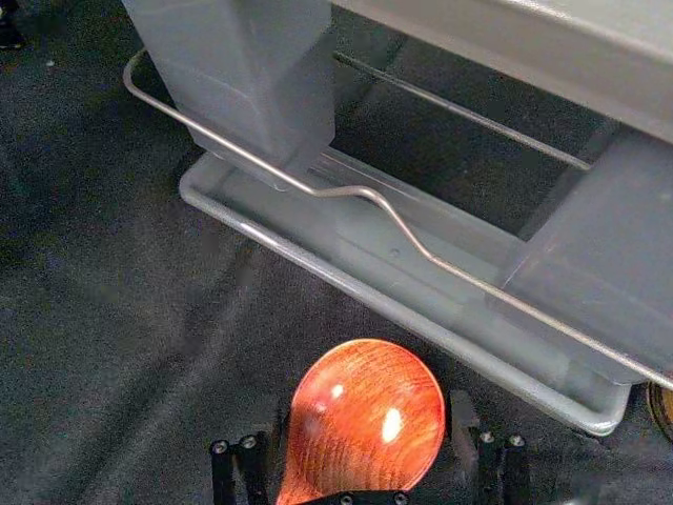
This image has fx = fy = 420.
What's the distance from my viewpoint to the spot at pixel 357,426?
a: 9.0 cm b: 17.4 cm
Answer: b: 17.4 cm
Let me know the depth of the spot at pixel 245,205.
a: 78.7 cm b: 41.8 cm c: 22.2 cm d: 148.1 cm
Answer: c: 22.2 cm
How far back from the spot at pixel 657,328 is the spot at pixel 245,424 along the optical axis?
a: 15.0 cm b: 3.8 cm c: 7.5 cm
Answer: c: 7.5 cm
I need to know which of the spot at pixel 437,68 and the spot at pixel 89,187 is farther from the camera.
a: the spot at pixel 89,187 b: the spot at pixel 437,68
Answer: b: the spot at pixel 437,68
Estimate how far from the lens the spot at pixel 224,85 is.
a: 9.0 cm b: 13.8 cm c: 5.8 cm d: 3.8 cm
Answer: b: 13.8 cm
